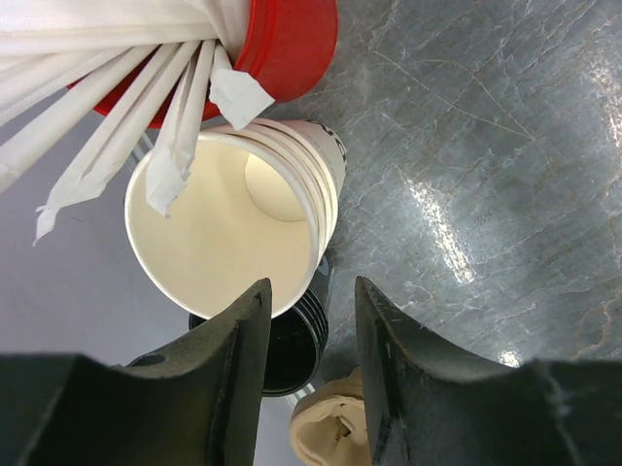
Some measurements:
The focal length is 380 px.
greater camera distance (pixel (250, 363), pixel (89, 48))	Pixel (89, 48)
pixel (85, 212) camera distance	340 mm
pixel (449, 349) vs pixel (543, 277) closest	Pixel (449, 349)
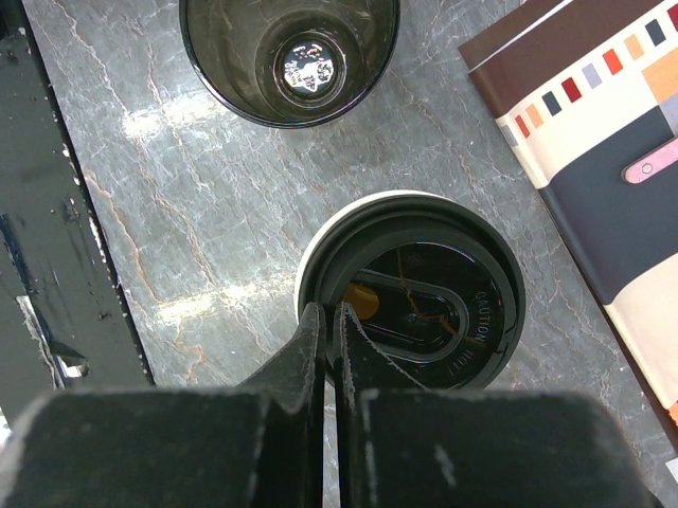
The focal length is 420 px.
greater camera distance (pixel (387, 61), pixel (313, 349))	Pixel (387, 61)
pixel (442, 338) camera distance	156 mm
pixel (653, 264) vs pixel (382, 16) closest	Pixel (382, 16)
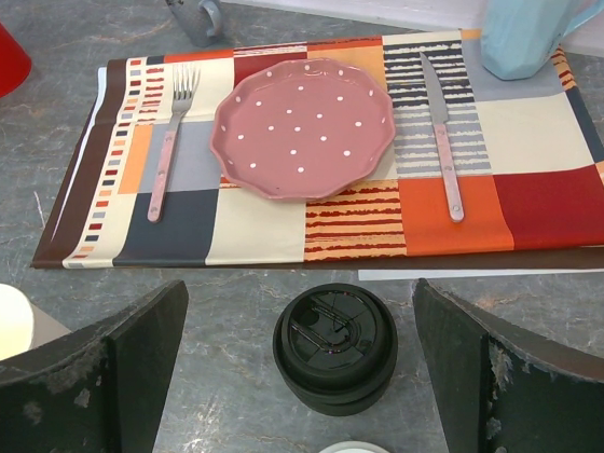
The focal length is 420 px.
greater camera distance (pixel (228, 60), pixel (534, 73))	Pixel (228, 60)
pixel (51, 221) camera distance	453 mm
